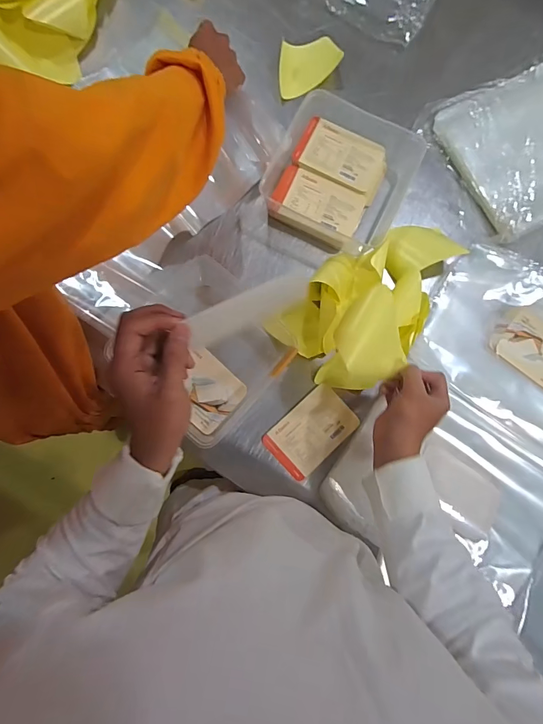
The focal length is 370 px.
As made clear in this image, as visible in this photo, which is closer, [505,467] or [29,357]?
[29,357]

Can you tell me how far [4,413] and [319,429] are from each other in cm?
40.8

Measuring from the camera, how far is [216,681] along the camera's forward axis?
0.700ft

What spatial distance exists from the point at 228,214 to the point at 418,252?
306 millimetres

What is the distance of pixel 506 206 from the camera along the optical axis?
54.7 cm

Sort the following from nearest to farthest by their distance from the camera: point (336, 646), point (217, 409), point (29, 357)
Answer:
point (336, 646)
point (29, 357)
point (217, 409)

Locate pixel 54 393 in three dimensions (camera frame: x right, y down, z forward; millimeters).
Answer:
(-277, 40, 473)

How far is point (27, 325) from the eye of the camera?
392 millimetres

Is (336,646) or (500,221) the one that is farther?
(500,221)

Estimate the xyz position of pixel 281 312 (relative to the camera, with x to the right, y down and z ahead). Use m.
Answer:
(0.015, -0.076, 0.570)

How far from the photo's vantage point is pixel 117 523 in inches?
13.37

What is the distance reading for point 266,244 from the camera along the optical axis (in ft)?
1.932

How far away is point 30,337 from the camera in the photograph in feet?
1.322

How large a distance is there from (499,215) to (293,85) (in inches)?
15.37

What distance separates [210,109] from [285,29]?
1.151 ft

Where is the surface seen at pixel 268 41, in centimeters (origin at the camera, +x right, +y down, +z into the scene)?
(-0.5, -55.1, 63.6)

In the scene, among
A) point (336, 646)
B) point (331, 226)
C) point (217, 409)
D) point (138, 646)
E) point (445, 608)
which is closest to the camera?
point (138, 646)

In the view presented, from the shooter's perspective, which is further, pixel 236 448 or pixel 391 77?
pixel 391 77

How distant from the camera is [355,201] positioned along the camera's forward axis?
58.3cm

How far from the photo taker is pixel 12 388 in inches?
16.90

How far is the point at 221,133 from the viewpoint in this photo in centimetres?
46.6

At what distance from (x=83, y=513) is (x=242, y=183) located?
0.510 meters

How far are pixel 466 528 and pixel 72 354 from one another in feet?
1.915
